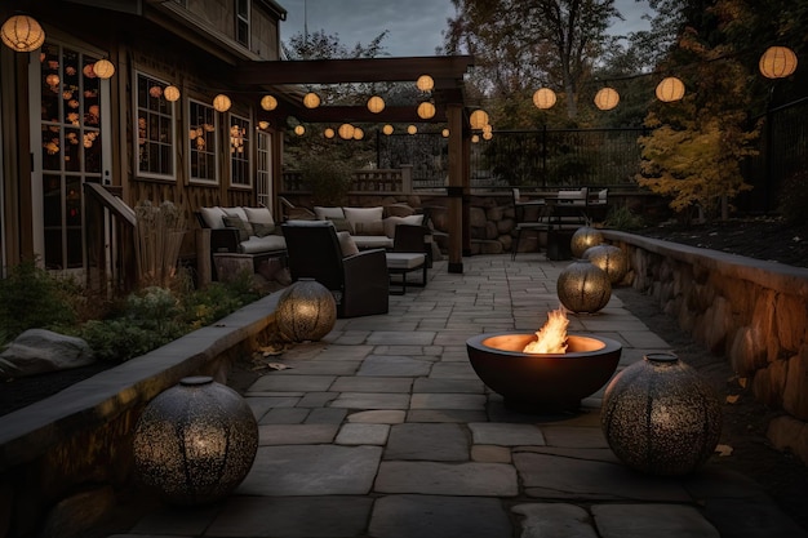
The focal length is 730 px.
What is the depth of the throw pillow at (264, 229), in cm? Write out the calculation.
Edges: (251, 227), (276, 228)
Actual span: about 39.2 cm
Apparent span = sqrt((276 - 251)^2 + (228 - 227)^2) = 25 px
Depth = focal length * actual span / apparent span = 730 * 39.2 / 25 = 1144.6 cm
